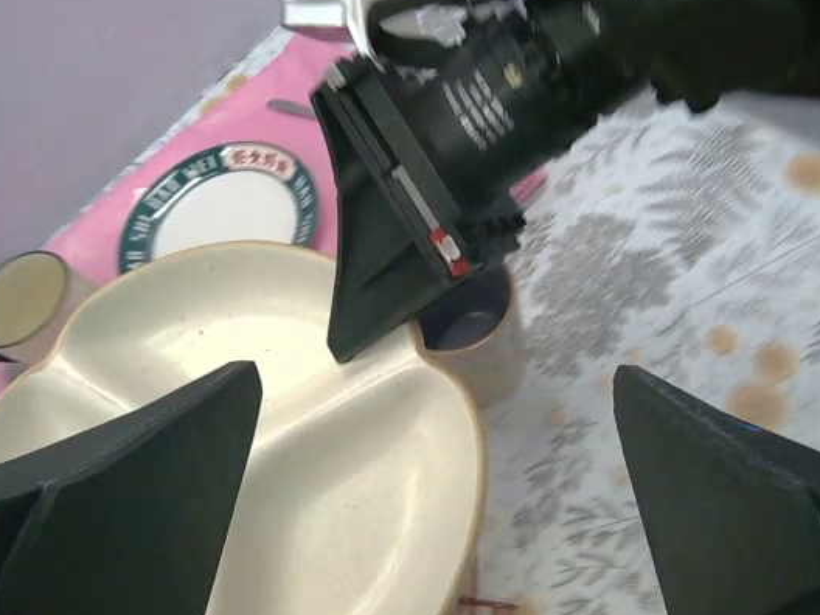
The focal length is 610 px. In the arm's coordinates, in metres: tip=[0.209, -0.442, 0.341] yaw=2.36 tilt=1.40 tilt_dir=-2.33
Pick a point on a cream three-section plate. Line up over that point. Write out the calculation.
Cream three-section plate: pixel (353, 533)
Spot straight below the gripper: (470, 483)
Gap right in the picture ≈ -0.050 m
Gap up in the picture ≈ -0.017 m
Picture right, in the arm's axes = (cos(yaw), sin(yaw)) = (cos(2.36), sin(2.36)) = (-0.710, 0.704)
Picture up, in the arm's axes = (-sin(yaw), cos(yaw)) = (-0.704, -0.710)
Move = gap right · picture right + gap up · picture up = -0.050 · (-0.710, 0.704) + (-0.017) · (-0.704, -0.710) = (0.047, -0.023) m
Target = tip + move = (0.209, -0.442) + (0.047, -0.023) = (0.256, -0.465) m
Length of the move = √(0.047² + (-0.023)²) = 0.052 m
Lined up before moving (within 0.02 m)? 0.052 ≥ 0.02, so no
